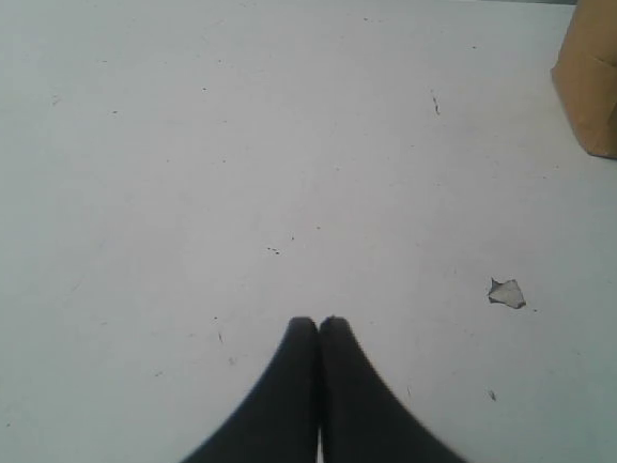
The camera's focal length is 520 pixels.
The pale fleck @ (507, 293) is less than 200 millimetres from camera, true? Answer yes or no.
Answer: No.
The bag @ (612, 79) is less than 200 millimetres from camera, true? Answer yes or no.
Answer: No.
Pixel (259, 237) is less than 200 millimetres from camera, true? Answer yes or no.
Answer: No.
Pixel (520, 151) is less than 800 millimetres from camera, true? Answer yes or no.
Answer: Yes.
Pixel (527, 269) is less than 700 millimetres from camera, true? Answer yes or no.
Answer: Yes.
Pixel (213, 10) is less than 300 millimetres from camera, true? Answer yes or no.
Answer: No.
